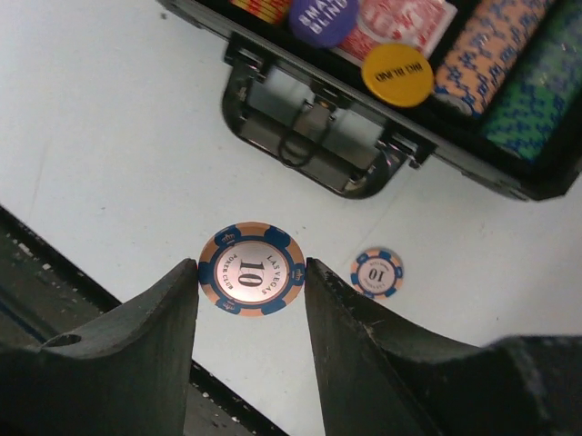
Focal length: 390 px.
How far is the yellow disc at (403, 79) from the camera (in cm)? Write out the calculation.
True span ≈ 4.8 cm
Opposite edges: (373, 49), (424, 100)
Apparent span = √((424 − 373)² + (100 − 49)²) = 72 px
Depth = focal length × true span / apparent span = 390 × 4.8 / 72 = 26.0 cm
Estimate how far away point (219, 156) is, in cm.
31.8
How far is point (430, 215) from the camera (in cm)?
30.2
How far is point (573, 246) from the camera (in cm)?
29.1
